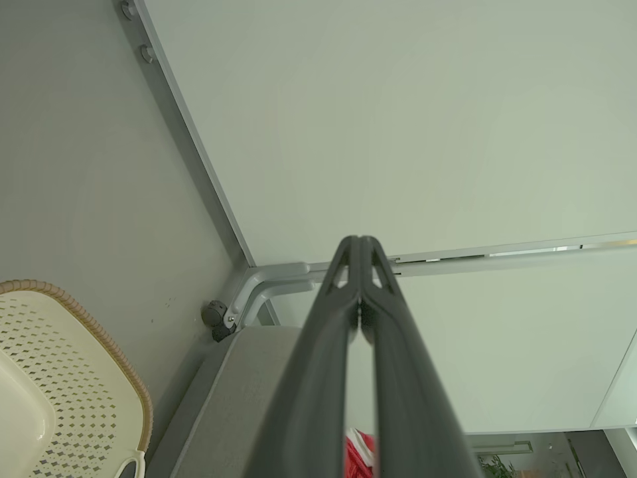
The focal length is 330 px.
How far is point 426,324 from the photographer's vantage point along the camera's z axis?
102.5 centimetres

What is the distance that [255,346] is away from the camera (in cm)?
74.1

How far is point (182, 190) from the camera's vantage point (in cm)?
81.4

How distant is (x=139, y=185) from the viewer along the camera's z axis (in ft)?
2.269

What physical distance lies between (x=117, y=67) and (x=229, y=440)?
732mm

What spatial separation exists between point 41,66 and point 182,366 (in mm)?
618

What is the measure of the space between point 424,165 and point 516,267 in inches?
16.14

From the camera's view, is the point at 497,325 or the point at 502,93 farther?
the point at 497,325

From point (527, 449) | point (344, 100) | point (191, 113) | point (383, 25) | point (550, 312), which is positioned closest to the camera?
point (383, 25)

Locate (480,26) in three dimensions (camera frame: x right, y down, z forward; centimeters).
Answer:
(29.3, -38.6, 54.3)

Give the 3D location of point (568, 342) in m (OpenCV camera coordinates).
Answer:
(0.822, 0.345, 0.991)

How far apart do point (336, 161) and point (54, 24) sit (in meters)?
0.549

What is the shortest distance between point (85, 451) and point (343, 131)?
686 mm

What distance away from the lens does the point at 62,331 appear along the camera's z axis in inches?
16.17

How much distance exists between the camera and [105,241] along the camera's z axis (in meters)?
0.609

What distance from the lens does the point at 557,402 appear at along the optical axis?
1186mm

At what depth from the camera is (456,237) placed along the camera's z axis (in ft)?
2.691

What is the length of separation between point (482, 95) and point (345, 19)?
305 millimetres

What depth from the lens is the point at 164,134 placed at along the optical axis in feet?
2.542

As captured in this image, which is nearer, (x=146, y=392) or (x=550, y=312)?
(x=146, y=392)

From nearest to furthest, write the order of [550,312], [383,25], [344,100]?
[383,25] < [344,100] < [550,312]

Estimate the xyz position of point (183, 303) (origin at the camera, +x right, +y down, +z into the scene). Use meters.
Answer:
(-0.309, 0.149, 0.785)

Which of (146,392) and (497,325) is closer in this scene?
(146,392)
